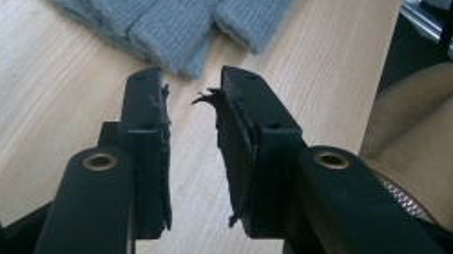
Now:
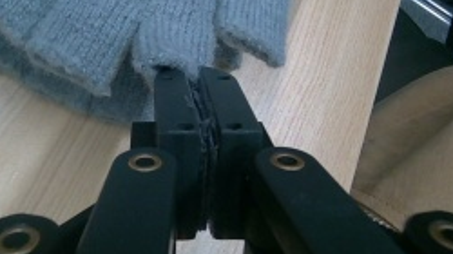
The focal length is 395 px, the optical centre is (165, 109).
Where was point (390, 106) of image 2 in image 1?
[390, 93]
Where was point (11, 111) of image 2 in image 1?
[86, 56]
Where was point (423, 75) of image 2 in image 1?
[422, 68]
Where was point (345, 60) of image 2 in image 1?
[357, 37]
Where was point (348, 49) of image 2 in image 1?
[360, 28]
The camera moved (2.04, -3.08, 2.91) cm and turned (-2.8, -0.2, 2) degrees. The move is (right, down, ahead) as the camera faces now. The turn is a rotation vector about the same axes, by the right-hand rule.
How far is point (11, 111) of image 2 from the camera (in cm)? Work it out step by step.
Match in image 1: (86, 56)
Lens distortion: small
Without the rotation = (86, 56) rotated by (2.8, 0.2, -2) degrees = (85, 39)
Parallax in x = 85 - 11 = 74 px
Pixels from centre = 85 - 165 = -80 px
Depth = (focal length × move right - pixels from centre × move ahead) / parallax = (395 × 2.04 - (-80) × 2.91) / 74 = (805.8 - (-232.8)) / 74 = 1038.6 / 74 = 14.0 cm
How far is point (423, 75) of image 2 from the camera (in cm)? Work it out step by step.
Match in image 1: (422, 68)
Lens distortion: small
Without the rotation = (422, 68) rotated by (2.8, 0.2, -2) degrees = (424, 39)
Parallax in y = 39 - 75 = -36 px
Pixels from centre = 39 - 109 = -70 px
Depth = (focal length × move down - pixels from centre × move ahead) / parallax = (395 × (-3.08) - (-70) × 2.91) / (-36) = (-1216.6 - (-203.7)) / (-36) = -1012.9 / (-36) = 28.1 cm
